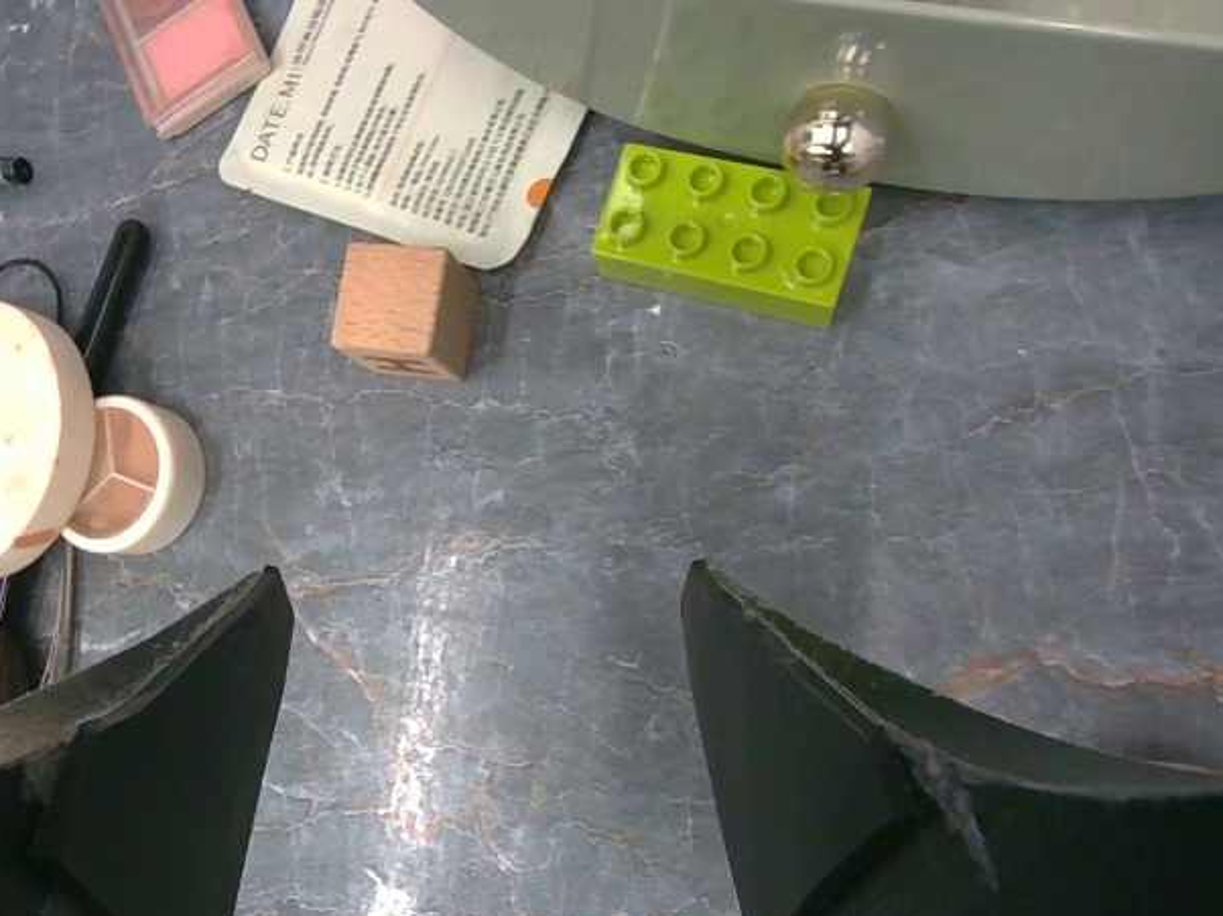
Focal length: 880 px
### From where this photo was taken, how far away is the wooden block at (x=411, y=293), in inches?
The depth is 9.2 in.

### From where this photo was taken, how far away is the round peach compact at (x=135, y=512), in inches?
The depth is 10.5 in.

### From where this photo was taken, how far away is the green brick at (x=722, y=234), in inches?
The depth is 8.8 in.

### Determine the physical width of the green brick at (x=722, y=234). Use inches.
Something like 1.3 in.

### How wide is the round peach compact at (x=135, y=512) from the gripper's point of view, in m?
I'd estimate 0.034 m.

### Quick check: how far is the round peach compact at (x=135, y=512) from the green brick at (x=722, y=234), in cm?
It's about 18.7 cm.

